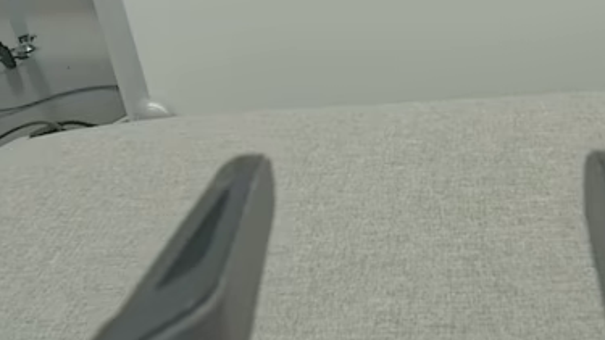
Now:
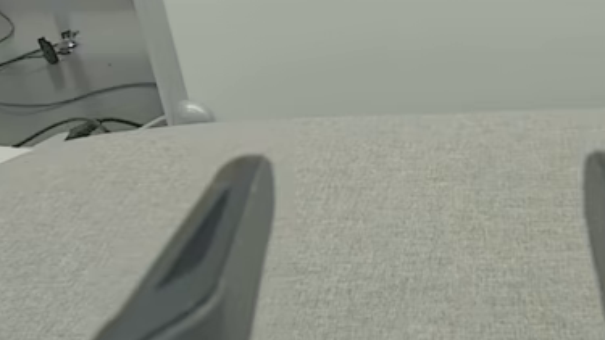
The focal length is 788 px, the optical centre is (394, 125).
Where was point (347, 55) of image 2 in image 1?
[307, 50]
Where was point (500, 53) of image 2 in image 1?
[457, 45]
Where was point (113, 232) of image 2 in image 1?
[79, 223]
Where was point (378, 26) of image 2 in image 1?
[337, 21]
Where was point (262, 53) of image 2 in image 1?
[222, 50]
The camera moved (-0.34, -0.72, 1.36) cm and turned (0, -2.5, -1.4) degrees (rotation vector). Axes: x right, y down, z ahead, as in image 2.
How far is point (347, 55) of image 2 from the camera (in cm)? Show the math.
In image 1: (307, 50)
Lens distortion: small
Corrected for the turn = (307, 50) rotated by (0, 2.5, 1.4) degrees = (344, 49)
Disparity in y = 49 − 55 = -6 px, too small to triangulate
Estimated depth ≈ 70.9 cm
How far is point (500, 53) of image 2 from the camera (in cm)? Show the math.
In image 1: (457, 45)
Lens distortion: small
Corrected for the turn = (457, 45) rotated by (0, 2.5, 1.4) degrees = (494, 47)
Disparity in x = 494 − 500 = -6 px, too small to triangulate
Estimated depth ≈ 67.8 cm
